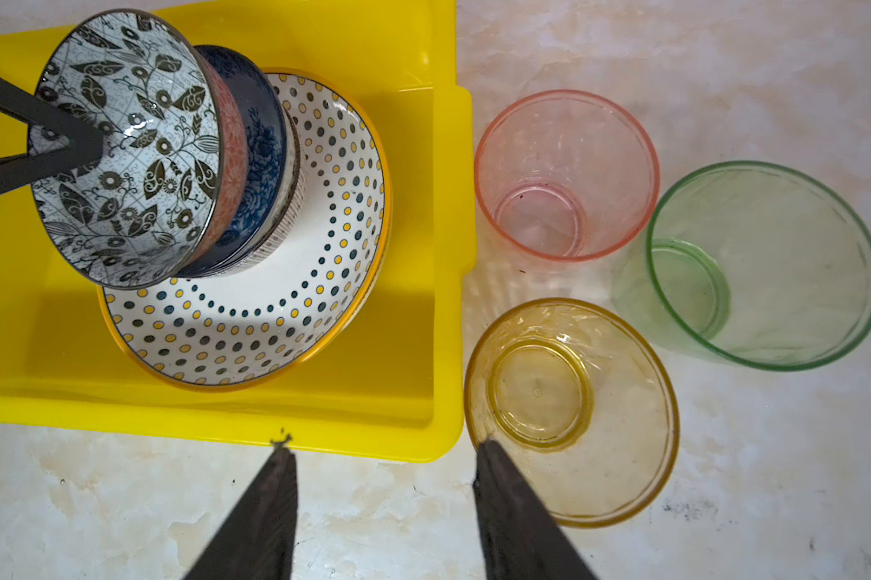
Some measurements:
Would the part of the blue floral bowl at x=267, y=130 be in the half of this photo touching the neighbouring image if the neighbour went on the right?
no
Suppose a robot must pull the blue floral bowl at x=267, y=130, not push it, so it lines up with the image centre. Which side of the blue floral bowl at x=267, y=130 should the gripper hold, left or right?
right
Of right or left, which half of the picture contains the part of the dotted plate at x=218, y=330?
left
